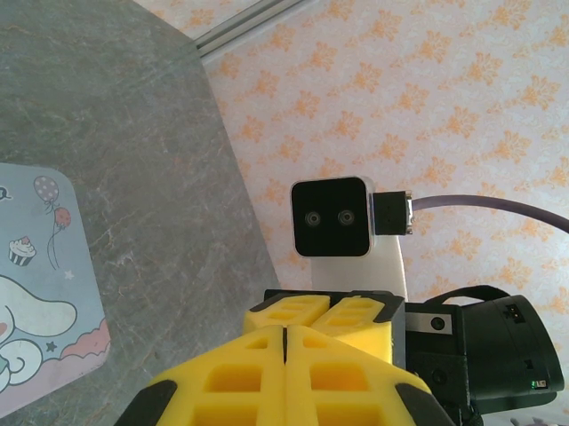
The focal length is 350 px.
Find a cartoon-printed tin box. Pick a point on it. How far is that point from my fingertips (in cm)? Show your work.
Where the fingertips would meet: pixel (284, 343), depth ~ 9.4 cm
Cartoon-printed tin box: pixel (54, 332), depth ~ 19.2 cm
Forward = object depth - fingertip depth = 19.2 - 9.4 = 9.8 cm
Right of the fingertips ~ -12.7 cm
Down from the fingertips ~ 3.1 cm
Distance = sqrt(forward**2 + right**2 + down**2) = sqrt(9.8**2 + (-12.7)**2 + 3.1**2) = 16.3 cm
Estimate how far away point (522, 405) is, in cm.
19.8
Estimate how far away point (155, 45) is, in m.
0.542
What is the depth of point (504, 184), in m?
0.608
